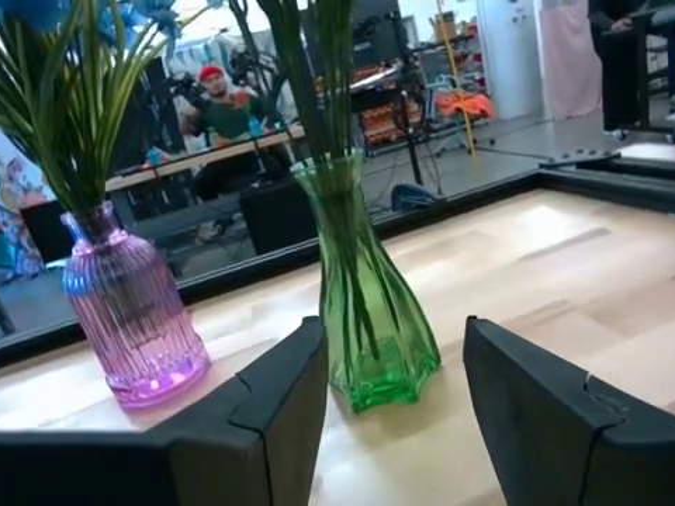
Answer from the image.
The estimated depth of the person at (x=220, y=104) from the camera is 3.13 meters.
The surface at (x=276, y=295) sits 0.42 meters from the camera.
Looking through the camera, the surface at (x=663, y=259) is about 0.30 meters away.
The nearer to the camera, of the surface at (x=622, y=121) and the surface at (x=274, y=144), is the surface at (x=274, y=144).
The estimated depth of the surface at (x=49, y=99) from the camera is 0.24 meters.
